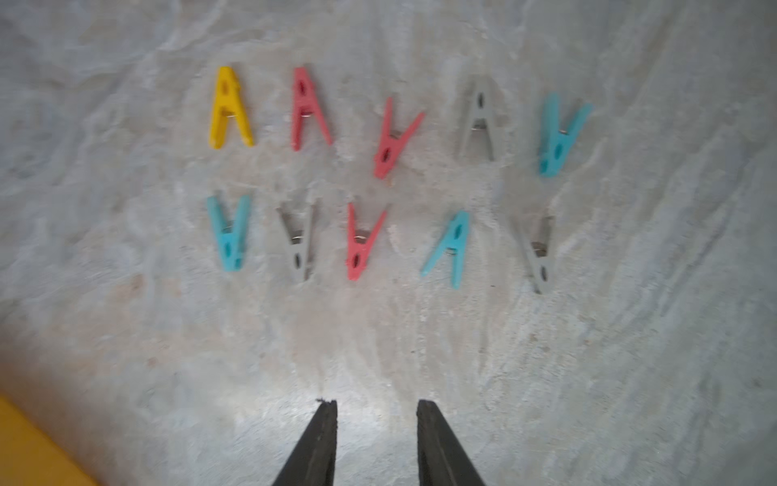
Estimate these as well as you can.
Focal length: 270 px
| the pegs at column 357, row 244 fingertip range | 13 centimeters. |
